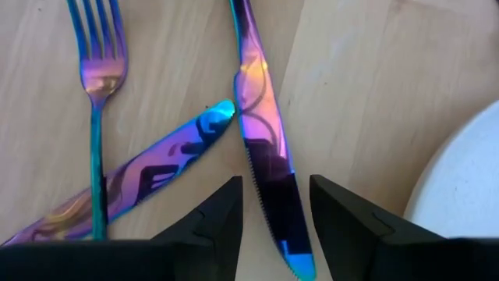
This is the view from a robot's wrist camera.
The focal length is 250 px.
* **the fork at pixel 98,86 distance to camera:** 12.8 cm
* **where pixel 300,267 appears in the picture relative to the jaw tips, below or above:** Below
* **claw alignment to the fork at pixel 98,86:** Left 8.8 cm, then up 3.7 cm
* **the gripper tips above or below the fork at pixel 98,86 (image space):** Below
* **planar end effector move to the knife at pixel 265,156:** Left 0.4 cm, then up 0.7 cm
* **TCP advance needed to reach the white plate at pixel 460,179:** 1.6 cm
